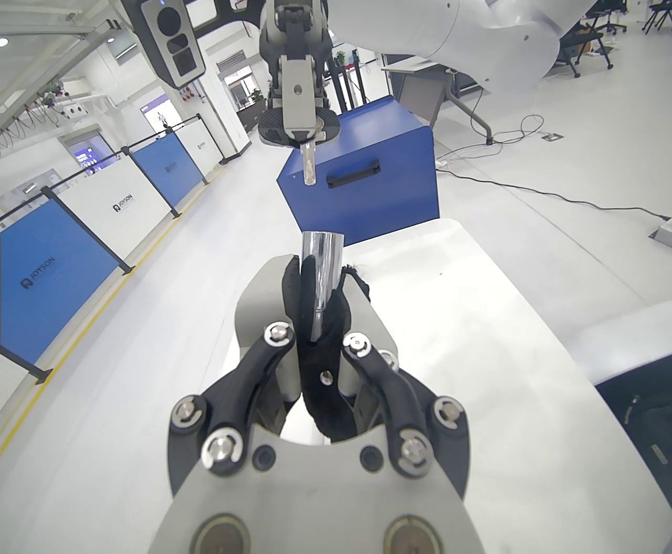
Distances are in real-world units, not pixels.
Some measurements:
The direct distance between the point at (x=568, y=88) and the point at (x=113, y=154) works out to 5.58 meters.
The point at (x=539, y=402) is at a depth of 0.30 meters.
Of the point at (x=258, y=533) and the point at (x=223, y=289), the one farther from the camera is the point at (x=223, y=289).
With the point at (x=568, y=88) set to zero depth, the point at (x=113, y=154) sits at 0.87 meters.
The distance between the lens and the point at (x=551, y=384) is 0.31 meters.
The picture puts the point at (x=233, y=32) at a depth of 4.93 meters.
